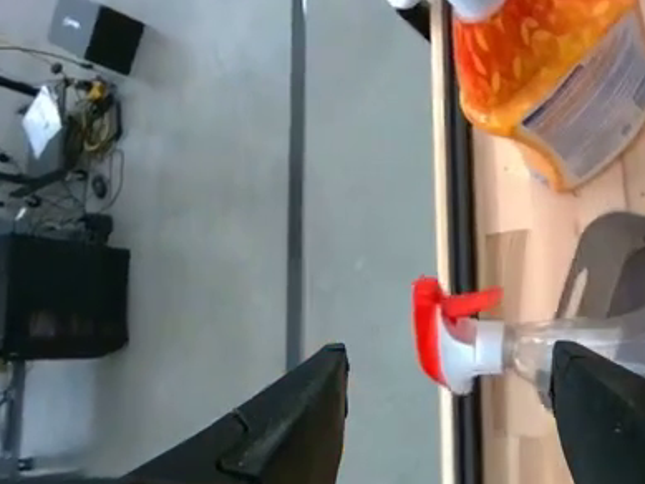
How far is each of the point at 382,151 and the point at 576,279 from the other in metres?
1.36

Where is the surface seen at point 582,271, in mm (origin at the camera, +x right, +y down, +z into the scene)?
(204, 22, 397)

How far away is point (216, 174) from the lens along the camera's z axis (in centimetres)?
233.5

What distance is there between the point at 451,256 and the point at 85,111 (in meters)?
3.15

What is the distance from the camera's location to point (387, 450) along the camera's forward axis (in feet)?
5.10

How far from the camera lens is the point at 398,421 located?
153.9cm

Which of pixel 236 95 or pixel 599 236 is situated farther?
pixel 236 95

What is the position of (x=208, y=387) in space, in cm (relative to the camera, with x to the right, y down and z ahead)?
(-44.5, 57.7, 218.4)

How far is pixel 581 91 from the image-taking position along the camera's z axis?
0.31 metres

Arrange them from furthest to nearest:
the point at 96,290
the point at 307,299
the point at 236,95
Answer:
the point at 96,290 > the point at 236,95 > the point at 307,299

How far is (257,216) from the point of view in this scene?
2.12 metres

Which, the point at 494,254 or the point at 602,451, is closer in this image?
the point at 602,451

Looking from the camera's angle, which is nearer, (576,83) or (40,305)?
(576,83)

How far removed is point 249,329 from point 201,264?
42.0 cm

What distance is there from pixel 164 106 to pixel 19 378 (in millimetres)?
1457

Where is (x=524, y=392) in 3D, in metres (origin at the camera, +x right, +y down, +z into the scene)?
(0.166, 0.123, 0.417)

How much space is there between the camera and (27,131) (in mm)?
3410

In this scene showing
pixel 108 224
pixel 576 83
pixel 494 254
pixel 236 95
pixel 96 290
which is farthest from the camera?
pixel 108 224

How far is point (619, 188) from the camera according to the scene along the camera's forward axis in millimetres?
388

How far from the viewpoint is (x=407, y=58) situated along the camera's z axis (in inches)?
67.09

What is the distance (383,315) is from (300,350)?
37.3 cm

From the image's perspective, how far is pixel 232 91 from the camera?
7.668 feet

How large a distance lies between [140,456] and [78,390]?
66.7 cm
